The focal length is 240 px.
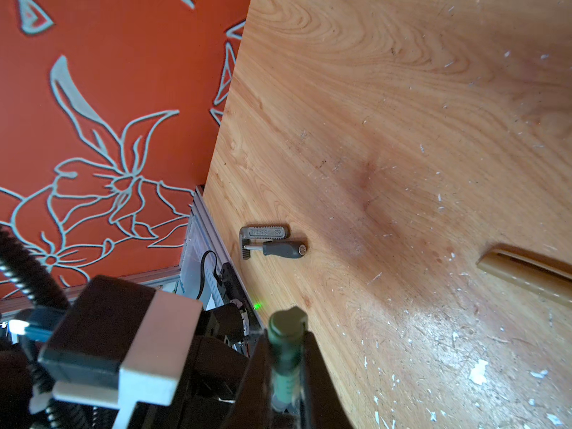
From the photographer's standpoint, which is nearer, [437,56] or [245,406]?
[245,406]

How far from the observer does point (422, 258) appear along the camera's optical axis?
201mm

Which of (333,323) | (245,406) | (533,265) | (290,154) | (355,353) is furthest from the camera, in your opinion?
(290,154)

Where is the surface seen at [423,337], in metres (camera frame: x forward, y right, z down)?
(0.205, 0.116, 0.097)

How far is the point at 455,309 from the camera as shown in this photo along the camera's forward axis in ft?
0.61

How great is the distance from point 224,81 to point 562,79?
472 mm

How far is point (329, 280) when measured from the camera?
0.28 metres

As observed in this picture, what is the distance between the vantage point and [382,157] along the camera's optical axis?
8.72 inches

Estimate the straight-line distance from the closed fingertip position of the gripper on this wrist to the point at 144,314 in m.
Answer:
0.06

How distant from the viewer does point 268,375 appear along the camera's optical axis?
0.253 feet

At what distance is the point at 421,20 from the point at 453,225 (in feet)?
0.51

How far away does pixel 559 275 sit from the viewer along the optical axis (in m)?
0.14

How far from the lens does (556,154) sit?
0.14 meters

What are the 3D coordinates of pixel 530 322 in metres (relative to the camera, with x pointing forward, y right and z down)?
(0.154, 0.156, 0.064)

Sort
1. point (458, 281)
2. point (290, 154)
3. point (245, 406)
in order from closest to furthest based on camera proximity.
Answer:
point (245, 406)
point (458, 281)
point (290, 154)

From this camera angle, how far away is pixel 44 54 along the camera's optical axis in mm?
326

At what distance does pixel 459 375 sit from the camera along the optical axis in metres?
0.19

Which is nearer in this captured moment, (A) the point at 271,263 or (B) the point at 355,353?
(B) the point at 355,353

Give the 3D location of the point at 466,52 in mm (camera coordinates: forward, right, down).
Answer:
(168, 130, -109)

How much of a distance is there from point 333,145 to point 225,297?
1.134 feet

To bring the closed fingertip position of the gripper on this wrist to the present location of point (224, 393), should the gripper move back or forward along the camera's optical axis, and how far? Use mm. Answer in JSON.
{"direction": "forward", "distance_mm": 54}

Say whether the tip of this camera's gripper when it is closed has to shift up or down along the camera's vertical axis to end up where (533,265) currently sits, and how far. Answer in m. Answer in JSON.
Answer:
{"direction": "up", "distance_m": 0.019}

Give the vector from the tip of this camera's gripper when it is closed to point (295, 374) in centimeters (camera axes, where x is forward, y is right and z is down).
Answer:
(-0.5, 0.4, 0.8)

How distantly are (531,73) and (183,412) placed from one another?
0.28m

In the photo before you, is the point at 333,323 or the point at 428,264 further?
the point at 333,323

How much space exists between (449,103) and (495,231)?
0.305ft

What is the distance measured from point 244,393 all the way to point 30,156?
1.748ft
